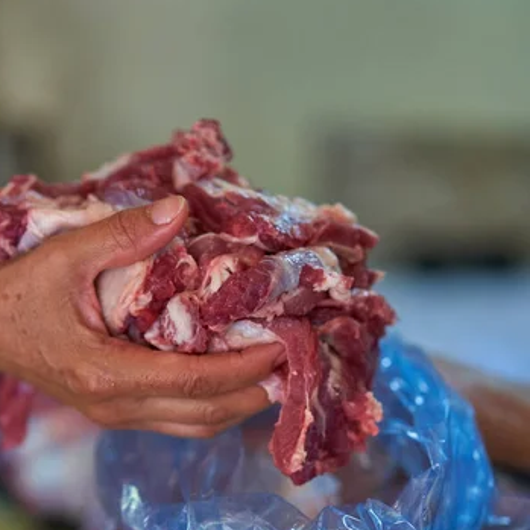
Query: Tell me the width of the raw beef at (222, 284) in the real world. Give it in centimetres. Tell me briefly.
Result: I'd put it at 22.0 centimetres.
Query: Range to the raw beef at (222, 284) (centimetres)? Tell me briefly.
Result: Roughly 90.4 centimetres from the viewpoint.
